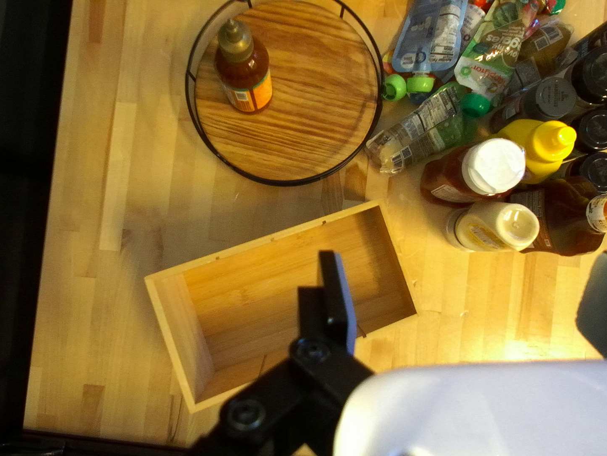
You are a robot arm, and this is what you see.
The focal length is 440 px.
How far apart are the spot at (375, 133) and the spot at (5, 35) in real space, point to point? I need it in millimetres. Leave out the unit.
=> 599
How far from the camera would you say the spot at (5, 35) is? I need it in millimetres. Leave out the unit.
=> 683
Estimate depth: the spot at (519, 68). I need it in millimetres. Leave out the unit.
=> 567
